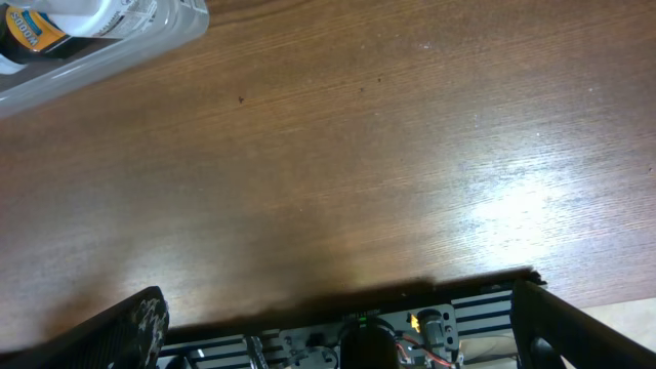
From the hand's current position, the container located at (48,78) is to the left.
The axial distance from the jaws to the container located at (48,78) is 26.1 cm.
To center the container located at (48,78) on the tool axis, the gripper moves 27.1 cm left and 3.1 cm up.
